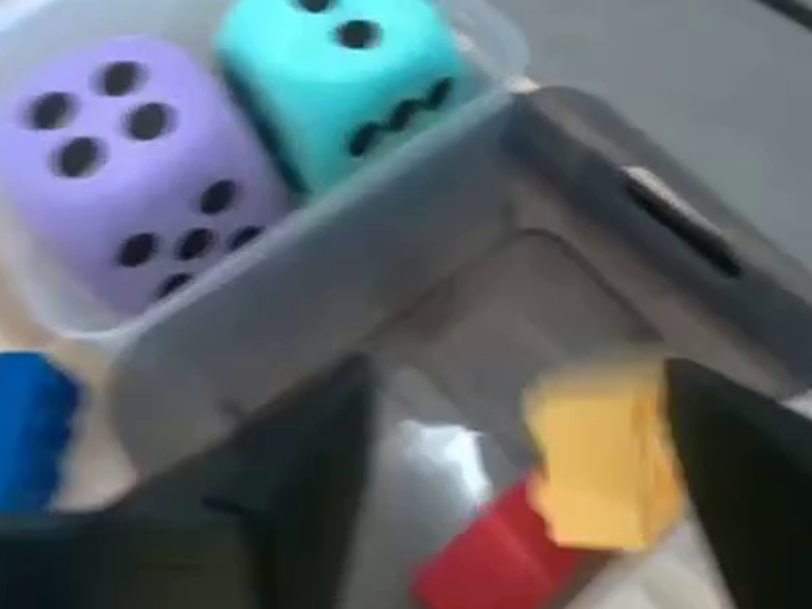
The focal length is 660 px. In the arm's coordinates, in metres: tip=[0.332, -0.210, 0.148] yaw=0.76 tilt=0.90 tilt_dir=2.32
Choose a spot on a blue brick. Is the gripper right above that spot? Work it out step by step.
Blue brick: pixel (29, 396)
Spot straight below the gripper: (490, 521)
Error right in the image ~ -0.165 m
Error up in the image ~ 0.041 m
Image right, in the arm's axes = (cos(yaw), sin(yaw)) = (cos(0.76), sin(0.76)) = (0.725, 0.689)
Image up, in the arm's axes = (-sin(yaw), cos(yaw)) = (-0.689, 0.725)
Move = error right * image right + error up * image up = -0.165 * (0.725, 0.689) + 0.041 * (-0.689, 0.725) = (-0.148, -0.084) m
Goal = tip + move = (0.332, -0.210) + (-0.148, -0.084) = (0.184, -0.294) m
Distance to move = sqrt((-0.148)**2 + (-0.084)**2) = 0.170 m
Lined up (within 0.02 m)? 0.170 >= 0.02, so no
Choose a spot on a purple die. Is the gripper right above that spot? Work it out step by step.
Purple die: pixel (132, 171)
Spot straight below the gripper: (490, 521)
Error right in the image ~ -0.120 m
Error up in the image ~ 0.100 m
Image right, in the arm's axes = (cos(yaw), sin(yaw)) = (cos(0.76), sin(0.76)) = (0.725, 0.689)
Image up, in the arm's axes = (-sin(yaw), cos(yaw)) = (-0.689, 0.725)
Move = error right * image right + error up * image up = -0.120 * (0.725, 0.689) + 0.100 * (-0.689, 0.725) = (-0.156, -0.010) m
Goal = tip + move = (0.332, -0.210) + (-0.156, -0.010) = (0.176, -0.220) m
Distance to move = sqrt((-0.156)**2 + (-0.010)**2) = 0.156 m
Lined up (within 0.02 m)? 0.156 >= 0.02, so no
